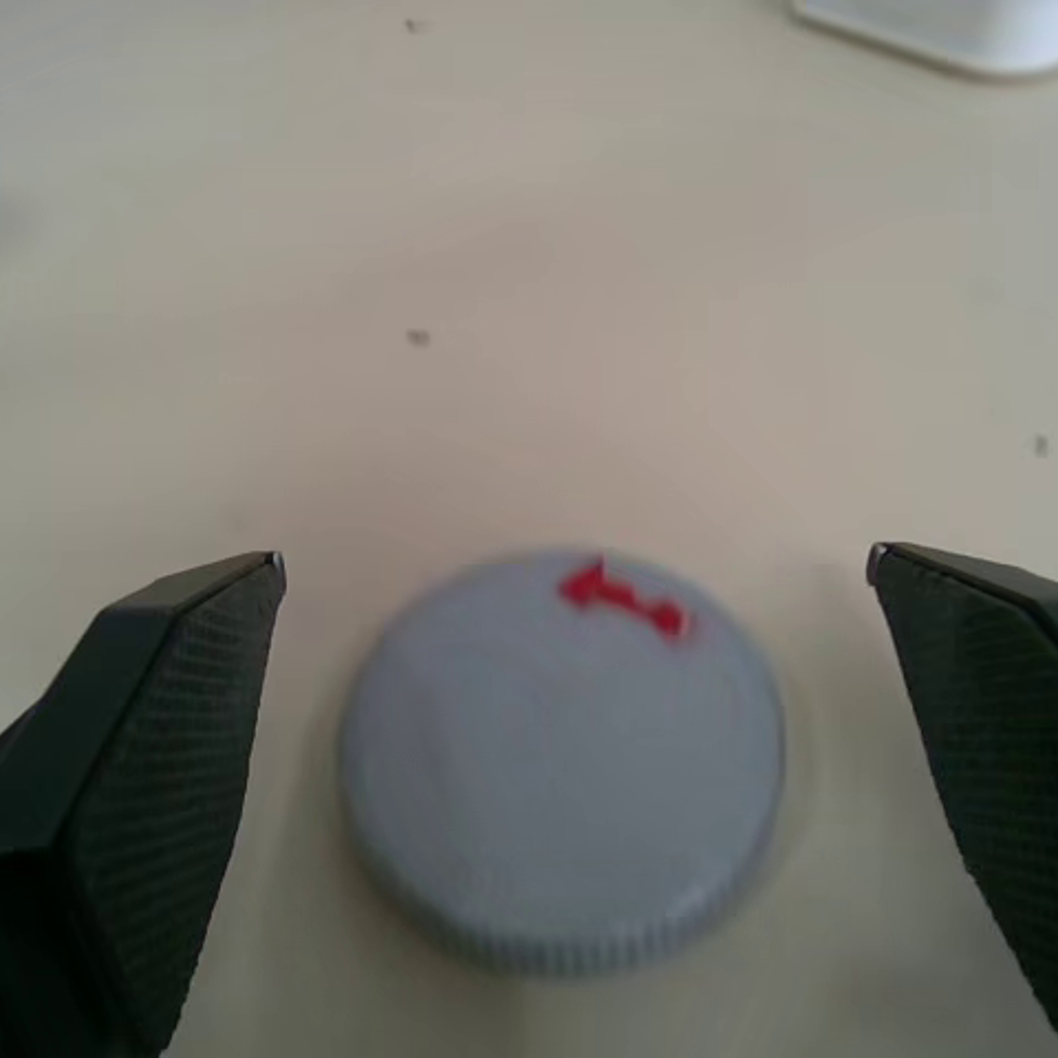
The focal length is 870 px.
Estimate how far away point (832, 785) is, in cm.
9.6
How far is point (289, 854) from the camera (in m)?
0.095
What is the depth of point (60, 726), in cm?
6.2
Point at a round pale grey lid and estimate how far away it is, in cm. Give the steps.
Position in the image: (567, 757)
Edge pixels: (338, 761), (783, 761)
Span in the image = 783 - 338 = 445 px
True span: about 4.9 cm
Distance = focal length * true span / span in the image = 870 * 4.9 / 445 = 9.6 cm
